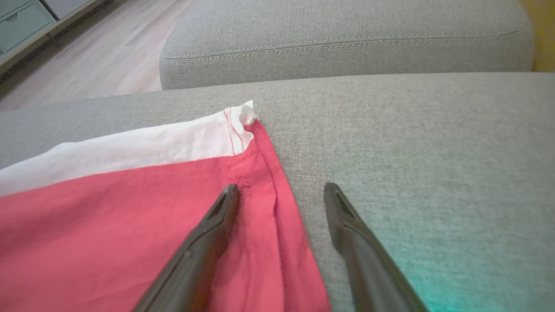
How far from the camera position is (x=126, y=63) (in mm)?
1297

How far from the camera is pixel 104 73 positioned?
130.2 cm

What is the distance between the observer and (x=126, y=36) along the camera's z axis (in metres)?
1.578

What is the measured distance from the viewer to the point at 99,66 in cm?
137.9

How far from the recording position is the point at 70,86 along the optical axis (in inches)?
51.91

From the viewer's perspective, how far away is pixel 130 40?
4.960 feet

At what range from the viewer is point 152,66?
3.838 ft

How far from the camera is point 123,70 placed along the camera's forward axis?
49.31 inches

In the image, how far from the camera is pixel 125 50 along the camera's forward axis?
1420 millimetres
